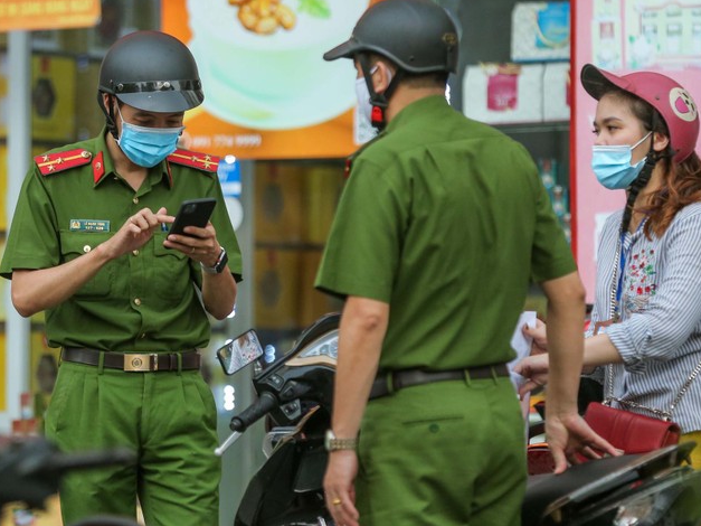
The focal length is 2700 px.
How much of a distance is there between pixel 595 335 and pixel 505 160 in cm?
134

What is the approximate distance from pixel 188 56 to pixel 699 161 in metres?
1.53

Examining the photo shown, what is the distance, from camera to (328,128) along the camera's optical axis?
1251cm

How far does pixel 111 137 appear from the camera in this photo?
7843 millimetres

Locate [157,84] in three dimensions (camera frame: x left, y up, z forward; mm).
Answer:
(543, 501, 7589)

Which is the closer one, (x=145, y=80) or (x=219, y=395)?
(x=145, y=80)

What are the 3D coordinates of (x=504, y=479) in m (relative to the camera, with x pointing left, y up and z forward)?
(-0.34, -0.47, 5.90)

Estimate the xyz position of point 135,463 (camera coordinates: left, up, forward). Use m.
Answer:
(0.60, -0.56, 7.54)

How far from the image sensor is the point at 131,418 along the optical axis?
292 inches

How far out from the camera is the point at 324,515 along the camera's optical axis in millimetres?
6917

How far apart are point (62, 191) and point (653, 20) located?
4096 millimetres

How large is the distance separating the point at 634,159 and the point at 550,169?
4600mm

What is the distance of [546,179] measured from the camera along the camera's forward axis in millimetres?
12114

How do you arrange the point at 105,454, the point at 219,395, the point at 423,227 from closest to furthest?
the point at 105,454 < the point at 423,227 < the point at 219,395

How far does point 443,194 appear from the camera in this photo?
5687 millimetres

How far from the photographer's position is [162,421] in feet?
24.5

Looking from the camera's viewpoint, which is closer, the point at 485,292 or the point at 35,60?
the point at 485,292

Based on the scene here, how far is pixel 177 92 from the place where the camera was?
761cm

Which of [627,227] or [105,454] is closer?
[105,454]

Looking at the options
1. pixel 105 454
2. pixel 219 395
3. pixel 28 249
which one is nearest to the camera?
pixel 105 454

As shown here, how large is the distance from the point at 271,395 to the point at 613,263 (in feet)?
3.99

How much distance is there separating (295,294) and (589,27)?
8.45 feet

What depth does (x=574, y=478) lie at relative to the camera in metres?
5.98
